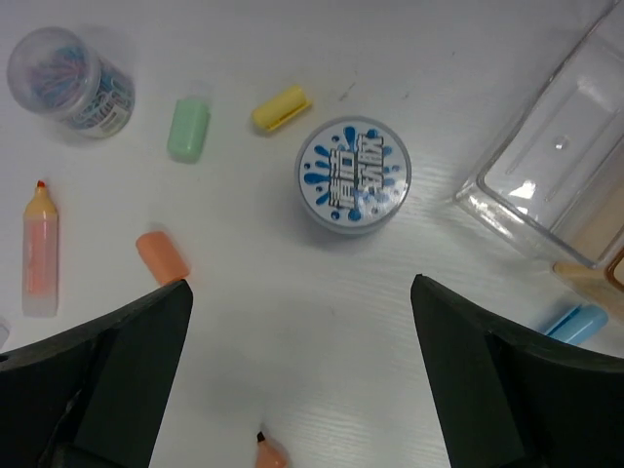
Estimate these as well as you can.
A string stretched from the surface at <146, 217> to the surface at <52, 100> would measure 0.10 meters.
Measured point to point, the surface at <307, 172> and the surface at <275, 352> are 0.14 meters apart.
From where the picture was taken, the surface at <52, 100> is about 0.25 meters away.
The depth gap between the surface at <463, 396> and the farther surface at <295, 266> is 0.18 meters.
